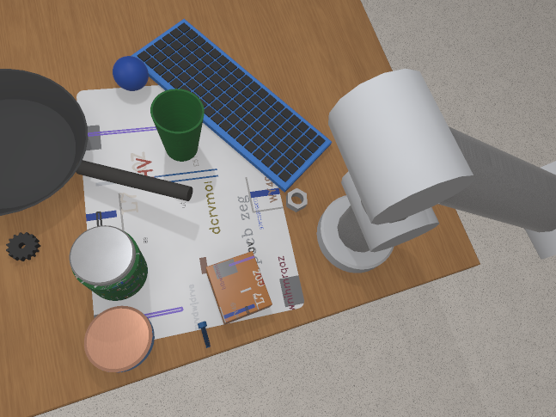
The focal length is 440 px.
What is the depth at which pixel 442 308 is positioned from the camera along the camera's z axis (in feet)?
4.65

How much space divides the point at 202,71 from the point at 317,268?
1.304 feet

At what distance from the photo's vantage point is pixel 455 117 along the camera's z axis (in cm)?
169.9

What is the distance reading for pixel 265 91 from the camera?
2.574ft

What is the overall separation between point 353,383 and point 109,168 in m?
0.98

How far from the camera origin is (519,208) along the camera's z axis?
17.88 inches

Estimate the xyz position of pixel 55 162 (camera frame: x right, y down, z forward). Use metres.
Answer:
(-0.341, -0.070, 0.696)

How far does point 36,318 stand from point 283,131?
0.46 meters

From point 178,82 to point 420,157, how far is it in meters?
0.54

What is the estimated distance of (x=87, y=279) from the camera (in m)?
0.54

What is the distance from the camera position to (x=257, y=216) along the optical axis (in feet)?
2.36

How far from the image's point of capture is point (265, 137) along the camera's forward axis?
0.75m

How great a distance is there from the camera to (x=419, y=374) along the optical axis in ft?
4.37

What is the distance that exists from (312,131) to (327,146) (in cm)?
3.9

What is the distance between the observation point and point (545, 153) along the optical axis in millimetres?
1707

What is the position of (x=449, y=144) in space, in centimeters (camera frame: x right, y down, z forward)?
(14.1, -5.2, 35.0)

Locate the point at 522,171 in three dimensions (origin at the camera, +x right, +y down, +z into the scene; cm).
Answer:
(25.7, -3.9, 44.5)

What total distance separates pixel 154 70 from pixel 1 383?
0.52 m
